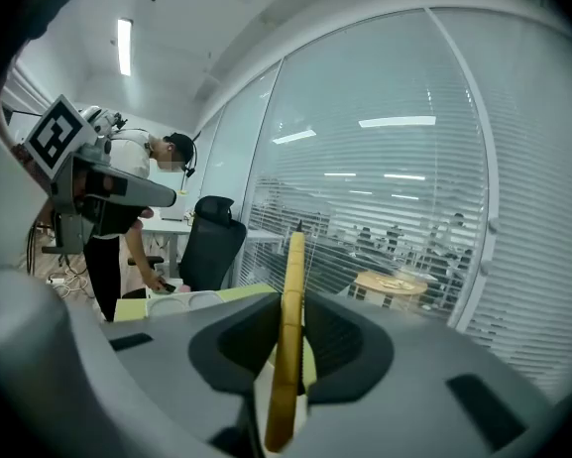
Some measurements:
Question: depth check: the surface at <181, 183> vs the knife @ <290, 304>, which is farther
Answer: surface at <181, 183>

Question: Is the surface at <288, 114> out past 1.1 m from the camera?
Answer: no

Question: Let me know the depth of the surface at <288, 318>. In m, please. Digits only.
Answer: 0.099

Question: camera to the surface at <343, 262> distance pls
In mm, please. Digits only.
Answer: 485

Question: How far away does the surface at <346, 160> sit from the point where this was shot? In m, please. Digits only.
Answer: 0.471

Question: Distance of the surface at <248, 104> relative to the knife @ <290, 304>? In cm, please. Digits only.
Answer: 151.4

